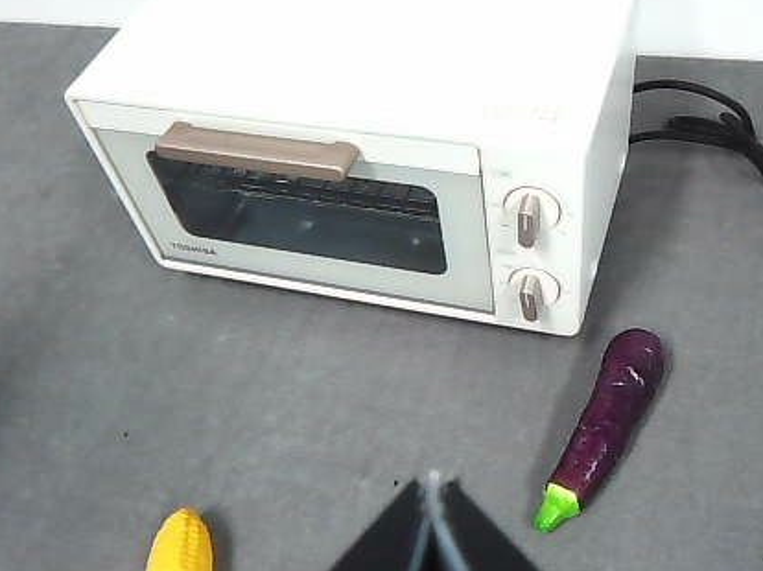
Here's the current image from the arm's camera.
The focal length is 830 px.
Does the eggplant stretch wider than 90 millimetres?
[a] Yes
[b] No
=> [b]
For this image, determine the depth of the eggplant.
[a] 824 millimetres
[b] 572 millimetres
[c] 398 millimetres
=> [b]
